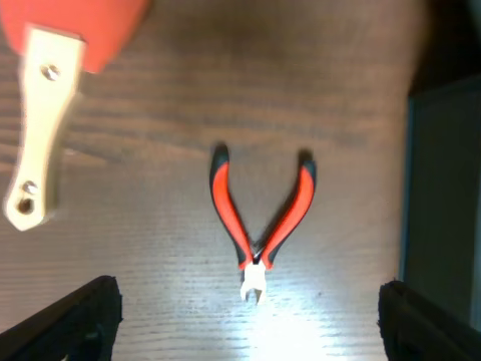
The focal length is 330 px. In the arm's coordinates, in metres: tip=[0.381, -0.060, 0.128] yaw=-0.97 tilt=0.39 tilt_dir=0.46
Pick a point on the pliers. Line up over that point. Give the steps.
Pliers: at (255, 261)
Going straight down, the gripper lands at: (238, 216)
Offset right in the image ≈ 0.011 m
Offset up in the image ≈ -0.032 m
Image right, in the arm's axes = (cos(yaw), sin(yaw)) = (cos(-0.97), sin(-0.97)) = (0.565, -0.825)
Image up, in the arm's axes = (-sin(yaw), cos(yaw)) = (0.825, 0.565)
Move = offset right * image right + offset up * image up = 0.011 * (0.565, -0.825) + (-0.032) * (0.825, 0.565) = (-0.020, -0.027) m
Target = tip + move = (0.381, -0.060) + (-0.020, -0.027) = (0.361, -0.087) m
Length of the move = sqrt((-0.020)^2 + (-0.027)^2) = 0.034 m
Lined up already (within 0.02 m)? 0.034 >= 0.02, so no
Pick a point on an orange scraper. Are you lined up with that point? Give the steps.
Orange scraper: at (67, 34)
Going straight down, the gripper lands at: (238, 216)
Offset right in the image ≈ -0.111 m
Offset up in the image ≈ 0.118 m
Image right, in the arm's axes = (cos(yaw), sin(yaw)) = (cos(-0.97), sin(-0.97)) = (0.565, -0.825)
Image up, in the arm's axes = (-sin(yaw), cos(yaw)) = (0.825, 0.565)
Move = offset right * image right + offset up * image up = -0.111 * (0.565, -0.825) + 0.118 * (0.825, 0.565) = (0.035, 0.158) m
Target = tip + move = (0.381, -0.060) + (0.035, 0.158) = (0.416, 0.098) m
Length of the move = sqrt(0.035^2 + 0.158^2) = 0.162 m
Lined up (within 0.02 m)? 0.162 >= 0.02, so no
